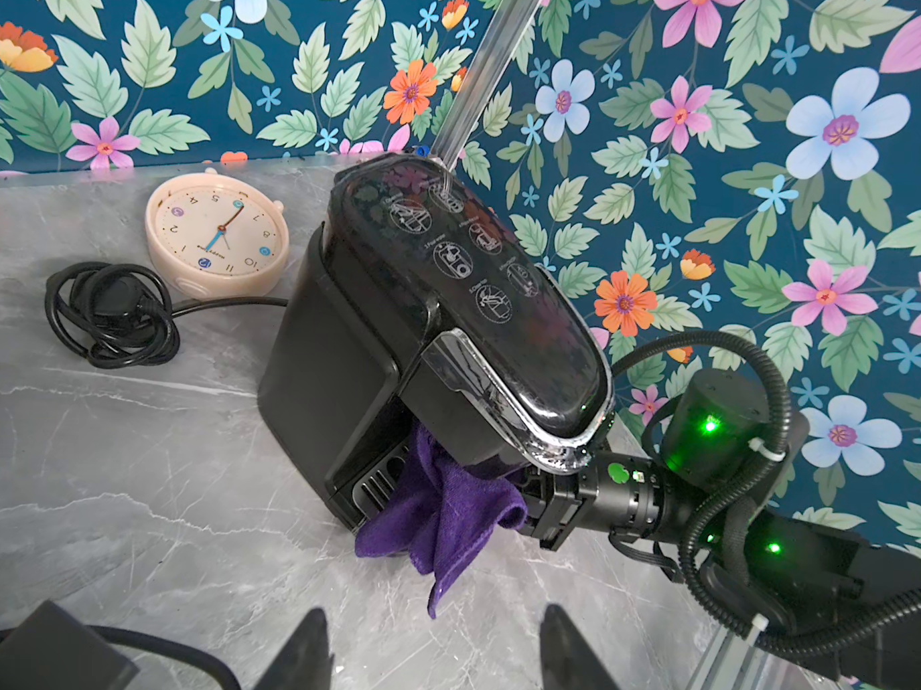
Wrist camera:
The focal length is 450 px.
fingertip line-up move for the black coffee machine at (433, 331): left 0.5 cm / up 0.2 cm
the cream clock at (214, 236) sideways correction: left 22.0 cm
the cream clock at (214, 236) distance along gripper axis: 37.8 cm
gripper advance needed to reach the purple cloth at (440, 508): 16.8 cm
the black coffee machine at (433, 331) approach-axis distance ahead of gripper: 15.3 cm
